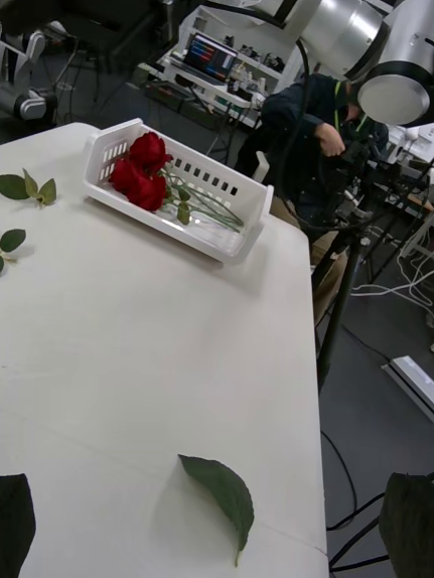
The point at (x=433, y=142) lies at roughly 2.48 metres from the camera.
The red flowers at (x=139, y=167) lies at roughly 0.84 metres from the camera.
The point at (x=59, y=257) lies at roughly 0.60 metres from the camera.
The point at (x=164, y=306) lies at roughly 0.62 metres from the camera.
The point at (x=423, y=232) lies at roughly 3.77 metres from the camera.
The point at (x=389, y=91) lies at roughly 0.48 metres from the camera.
